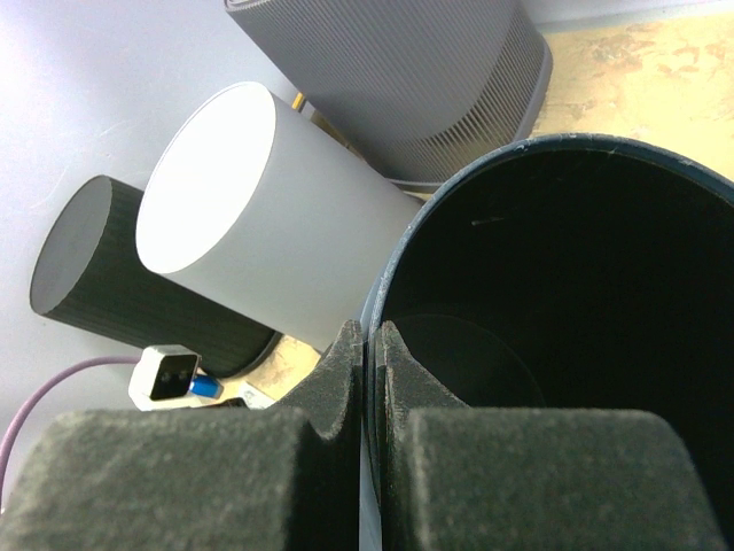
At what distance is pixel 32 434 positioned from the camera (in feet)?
2.205

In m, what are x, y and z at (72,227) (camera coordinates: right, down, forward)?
(-0.376, -0.067, 0.554)

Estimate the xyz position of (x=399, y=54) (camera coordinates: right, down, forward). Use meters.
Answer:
(0.023, -0.207, 0.409)

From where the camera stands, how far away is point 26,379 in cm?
64.9

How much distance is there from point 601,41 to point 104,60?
654 mm

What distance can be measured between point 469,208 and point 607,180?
52mm

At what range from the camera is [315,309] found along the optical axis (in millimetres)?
442

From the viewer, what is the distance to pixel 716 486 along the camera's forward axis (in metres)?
0.168

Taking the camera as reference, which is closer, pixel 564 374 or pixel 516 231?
pixel 516 231

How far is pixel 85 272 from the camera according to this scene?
48.6cm

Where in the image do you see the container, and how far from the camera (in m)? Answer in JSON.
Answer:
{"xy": [551, 288], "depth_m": 0.218}

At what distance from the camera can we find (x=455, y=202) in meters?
0.166

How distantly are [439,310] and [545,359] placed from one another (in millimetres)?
62

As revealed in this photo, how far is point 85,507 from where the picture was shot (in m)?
0.030

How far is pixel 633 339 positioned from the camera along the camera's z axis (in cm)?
20.3

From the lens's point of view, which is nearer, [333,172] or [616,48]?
[333,172]

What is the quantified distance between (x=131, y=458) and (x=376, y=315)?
4.16 inches
